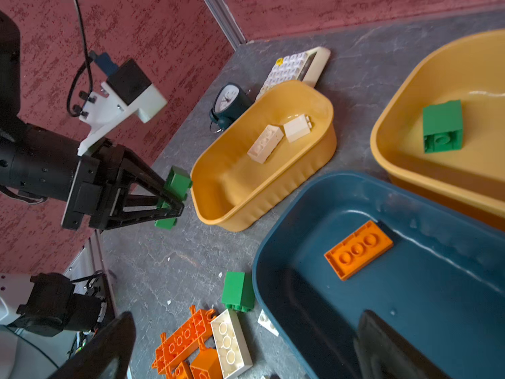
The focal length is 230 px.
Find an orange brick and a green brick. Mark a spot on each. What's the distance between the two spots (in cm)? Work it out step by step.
Orange brick: at (368, 242), depth: about 24.9 cm
Green brick: at (442, 115), depth: about 24.0 cm
Offset in the image plane: about 14.7 cm
Depth offset = 24.9 - 24.0 = 0.9 cm
Total distance = sqrt(offset in the image plane^2 + depth offset^2) = sqrt(14.7^2 + 0.9^2) = 14.7 cm
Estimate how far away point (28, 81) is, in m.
0.517
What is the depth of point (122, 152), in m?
0.232
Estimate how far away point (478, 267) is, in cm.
19.3
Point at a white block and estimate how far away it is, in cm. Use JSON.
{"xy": [236, 361], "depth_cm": 26.5}
